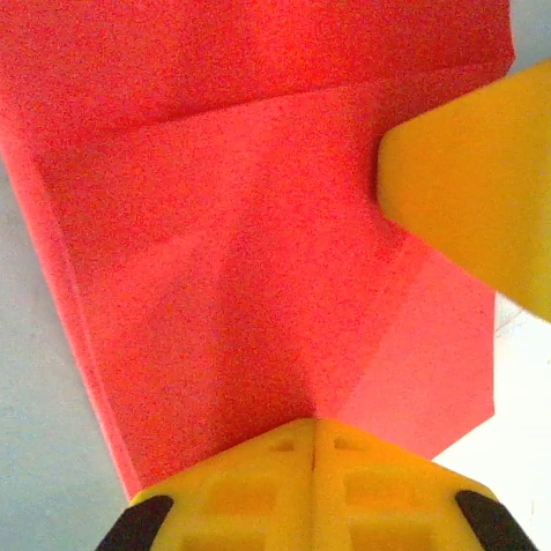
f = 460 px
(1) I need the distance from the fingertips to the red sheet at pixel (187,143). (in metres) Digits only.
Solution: 0.064
